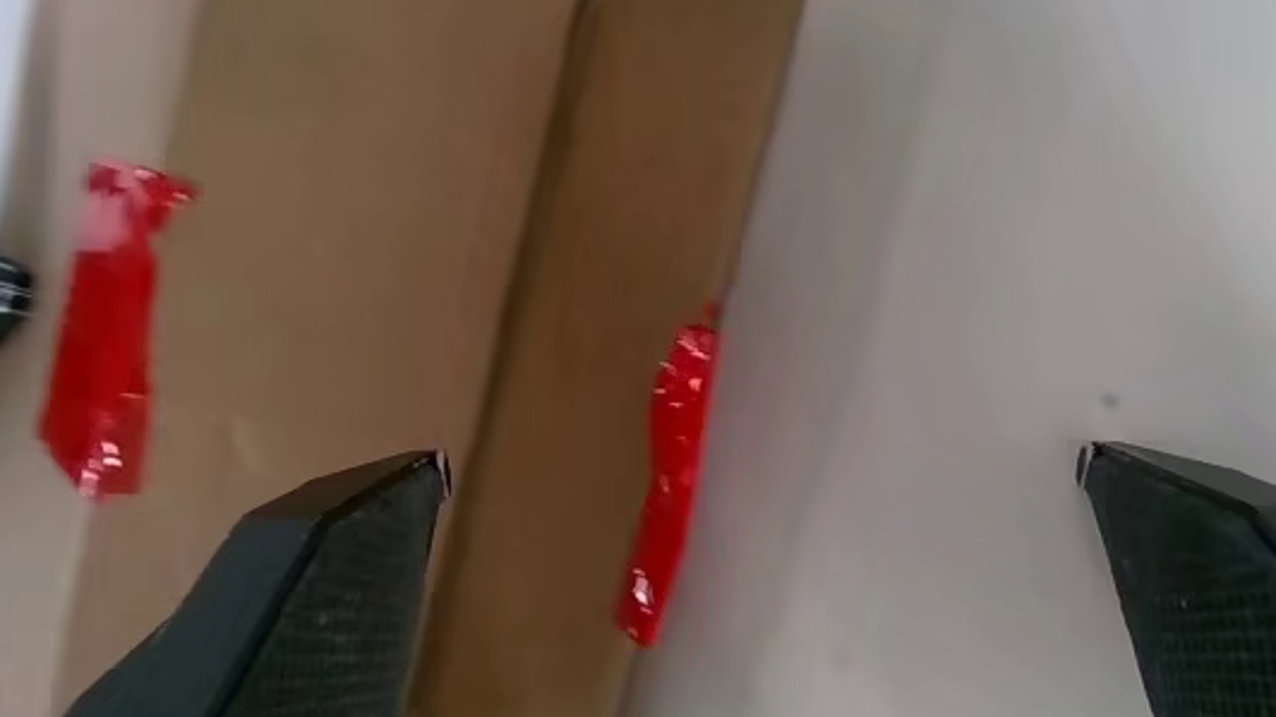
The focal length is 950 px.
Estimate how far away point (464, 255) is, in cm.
15.4
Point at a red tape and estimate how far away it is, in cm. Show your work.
Location: (667, 468)
Edges: (642, 646), (694, 324)
Span in the image = √((694 - 642)² + (646 - 324)²) = 326 px
Real span ≈ 4.6 cm
Distance from the camera = focal length × real span / span in the image = 950 × 4.6 / 326 = 13.4 cm
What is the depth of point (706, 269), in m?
0.131
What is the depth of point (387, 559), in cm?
8.4
